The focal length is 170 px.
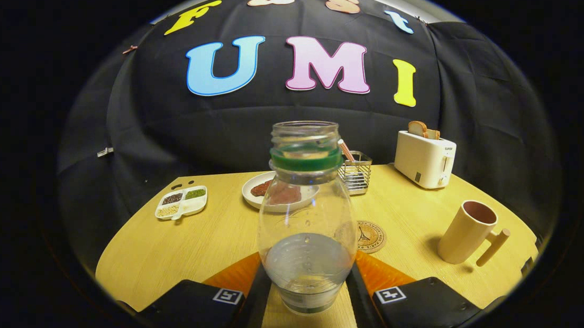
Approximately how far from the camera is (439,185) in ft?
1.241

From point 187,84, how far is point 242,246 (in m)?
0.647

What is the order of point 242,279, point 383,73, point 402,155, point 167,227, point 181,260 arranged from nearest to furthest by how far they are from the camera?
point 242,279 → point 181,260 → point 167,227 → point 402,155 → point 383,73

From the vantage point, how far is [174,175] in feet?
1.991

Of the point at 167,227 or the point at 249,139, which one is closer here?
the point at 167,227

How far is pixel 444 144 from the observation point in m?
0.349

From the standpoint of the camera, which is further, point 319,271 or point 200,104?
point 200,104

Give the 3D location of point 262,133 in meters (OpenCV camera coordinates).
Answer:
(-0.108, -0.127, 0.608)

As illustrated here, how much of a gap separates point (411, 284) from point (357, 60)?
82.4 centimetres

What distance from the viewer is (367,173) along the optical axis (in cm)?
40.2

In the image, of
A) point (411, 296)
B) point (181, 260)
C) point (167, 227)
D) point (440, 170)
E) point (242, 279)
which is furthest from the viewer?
point (440, 170)

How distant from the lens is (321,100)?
1.992ft

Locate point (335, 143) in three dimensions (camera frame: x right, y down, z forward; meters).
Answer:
(0.020, -0.011, 0.078)

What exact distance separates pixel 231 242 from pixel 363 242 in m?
0.223

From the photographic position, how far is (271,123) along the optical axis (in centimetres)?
60.2

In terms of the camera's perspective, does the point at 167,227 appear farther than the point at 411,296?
Yes

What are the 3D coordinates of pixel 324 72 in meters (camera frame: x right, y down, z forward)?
(0.112, -0.412, 0.577)

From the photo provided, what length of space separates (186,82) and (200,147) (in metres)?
0.309

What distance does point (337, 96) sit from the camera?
0.612 meters

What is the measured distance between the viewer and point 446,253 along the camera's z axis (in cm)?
15.5

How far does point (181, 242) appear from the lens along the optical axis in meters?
0.248

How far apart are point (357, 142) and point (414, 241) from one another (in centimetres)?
53.8

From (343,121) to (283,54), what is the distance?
389mm
